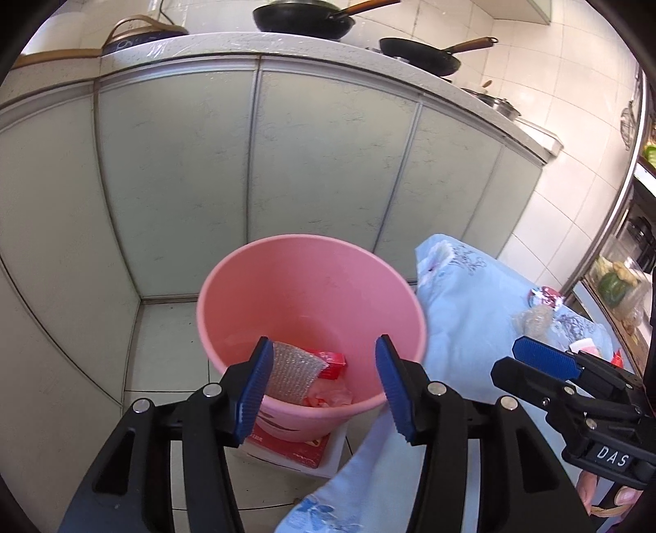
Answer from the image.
Need depth of the red packet at 332,363 from the camera. Give it in inches.
Answer: ~15.1 inches
Along the viewing direction, how far away is pixel 331,281 (inches)?
Answer: ~13.9 inches
I'm trying to tell which is farther from the camera, pixel 252,407 or pixel 233,316.
Answer: pixel 233,316
Looking at this photo, what's the depth of the pink bucket at 246,304 (inches)?
Answer: ~12.1 inches
From where the camera sits, does pixel 436,228 lie nearer than pixel 481,290? Reply YES or NO.
Answer: NO
Tell me which of pixel 251,109 and pixel 248,71 sits nearer to the lens.
Answer: pixel 248,71
I need the actual distance from the pink bucket at 246,304 to the red packet at 332,363, not the on-screen one. Give it in inches.
Answer: ~6.7 inches
